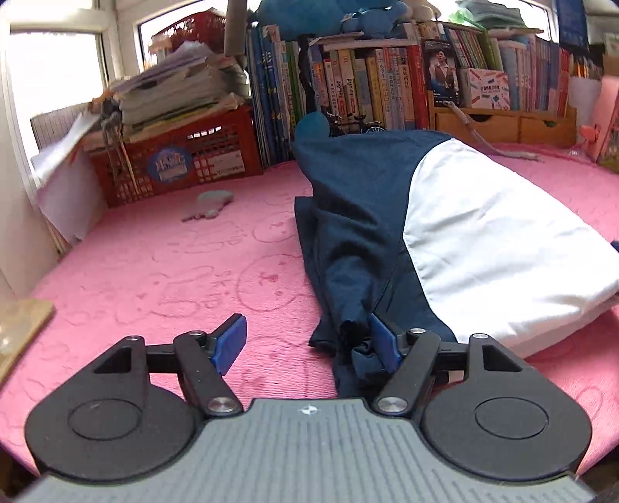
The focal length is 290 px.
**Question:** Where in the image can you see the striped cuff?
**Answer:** I don't see any striped cuff in this image.

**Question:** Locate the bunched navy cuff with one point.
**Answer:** (354, 341)

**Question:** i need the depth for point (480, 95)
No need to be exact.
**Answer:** 49 cm

